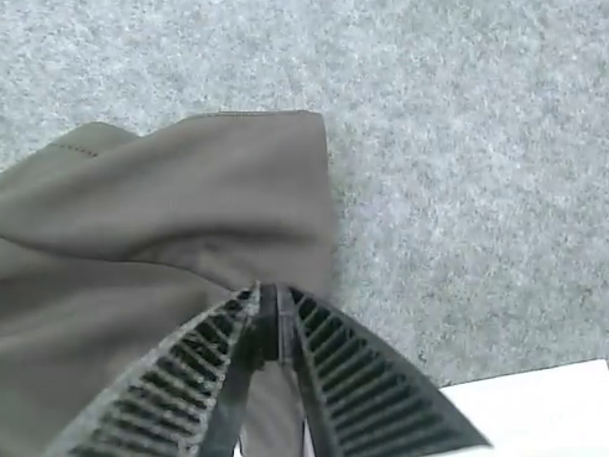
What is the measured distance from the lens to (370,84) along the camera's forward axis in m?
0.237

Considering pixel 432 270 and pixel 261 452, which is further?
pixel 432 270

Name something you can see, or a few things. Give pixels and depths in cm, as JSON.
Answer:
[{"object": "olive shirt", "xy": [108, 232], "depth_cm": 18.7}]

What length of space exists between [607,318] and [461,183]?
0.083 meters

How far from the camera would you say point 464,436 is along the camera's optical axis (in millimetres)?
86

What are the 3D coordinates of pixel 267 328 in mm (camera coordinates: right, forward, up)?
(-8, 128, -23)

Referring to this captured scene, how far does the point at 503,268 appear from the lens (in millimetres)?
232

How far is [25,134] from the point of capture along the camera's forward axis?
211 mm

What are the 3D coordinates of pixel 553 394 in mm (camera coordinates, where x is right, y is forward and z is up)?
(98, 222, -65)

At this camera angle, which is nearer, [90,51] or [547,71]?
[90,51]

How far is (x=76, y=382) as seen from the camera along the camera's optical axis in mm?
184

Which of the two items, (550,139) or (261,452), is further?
(550,139)

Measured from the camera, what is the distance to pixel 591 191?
0.799 feet

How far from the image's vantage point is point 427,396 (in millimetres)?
94

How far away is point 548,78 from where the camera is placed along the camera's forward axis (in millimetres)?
250

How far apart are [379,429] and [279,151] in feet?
0.427

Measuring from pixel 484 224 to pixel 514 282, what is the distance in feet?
0.087

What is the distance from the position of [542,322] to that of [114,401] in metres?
0.188
